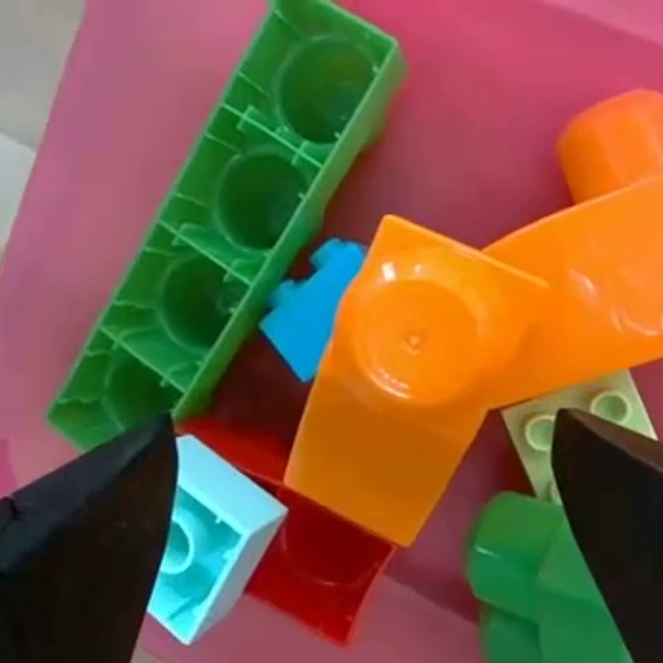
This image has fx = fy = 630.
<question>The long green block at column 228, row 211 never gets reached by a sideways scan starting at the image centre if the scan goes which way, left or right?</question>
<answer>right</answer>
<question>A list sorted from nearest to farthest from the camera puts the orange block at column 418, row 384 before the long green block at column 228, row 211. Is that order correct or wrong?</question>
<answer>correct</answer>
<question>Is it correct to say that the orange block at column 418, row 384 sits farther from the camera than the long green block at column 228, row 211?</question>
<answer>no</answer>
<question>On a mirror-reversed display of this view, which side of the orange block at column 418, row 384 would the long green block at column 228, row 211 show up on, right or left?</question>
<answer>right</answer>
